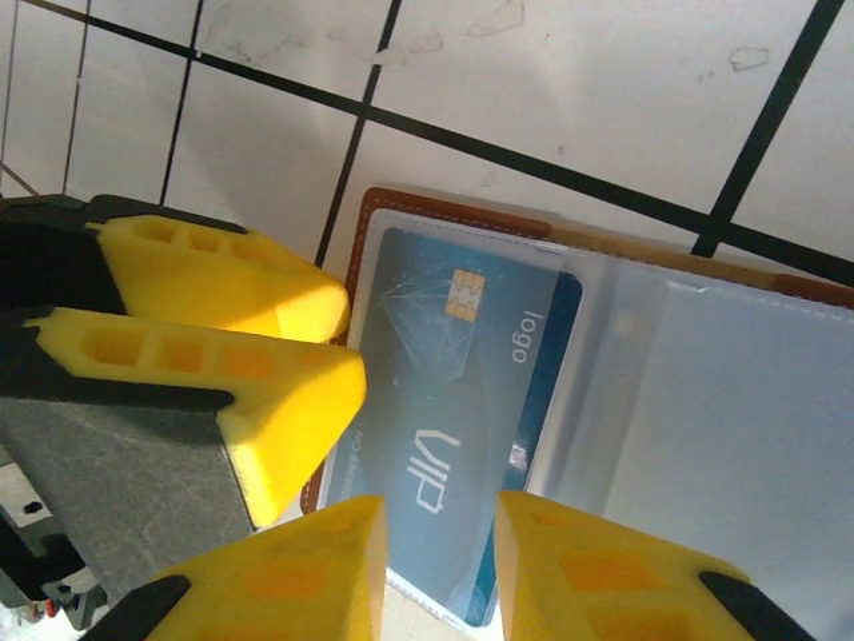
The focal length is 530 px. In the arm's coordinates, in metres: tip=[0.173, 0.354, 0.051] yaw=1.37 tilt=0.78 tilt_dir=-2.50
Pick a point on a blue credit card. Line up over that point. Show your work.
Blue credit card: at (467, 330)
Where the gripper would land: (516, 482)
Gap right in the image ≈ -0.011 m
Gap up in the image ≈ 0.033 m
Image right, in the arm's axes = (cos(yaw), sin(yaw)) = (cos(1.37), sin(1.37)) = (0.199, 0.980)
Image up, in the arm's axes = (-sin(yaw), cos(yaw)) = (-0.980, 0.199)
Move = gap right × image right + gap up × image up = -0.011 × (0.199, 0.980) + 0.033 × (-0.980, 0.199) = (-0.035, -0.004) m
Target = tip + move = (0.173, 0.354) + (-0.035, -0.004) = (0.138, 0.350) m
Length of the move = √((-0.035)² + (-0.004)²) = 0.035 m
Lined up before moving (within 0.02 m)? 0.035 ≥ 0.02, so no
